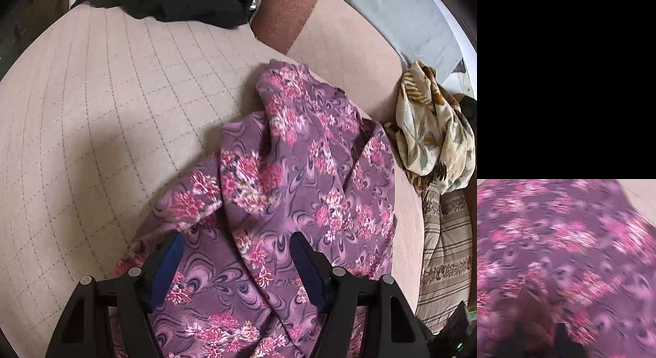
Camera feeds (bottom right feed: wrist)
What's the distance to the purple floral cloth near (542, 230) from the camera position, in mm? Approximately 270 millimeters.
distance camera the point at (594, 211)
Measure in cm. The camera is 28.4 centimeters from the point at (594, 211).
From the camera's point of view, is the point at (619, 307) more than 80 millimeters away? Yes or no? yes
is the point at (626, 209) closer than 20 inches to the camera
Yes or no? yes
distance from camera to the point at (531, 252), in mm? 245 millimeters from the camera.
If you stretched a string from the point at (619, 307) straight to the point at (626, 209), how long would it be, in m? Around 0.175 meters.
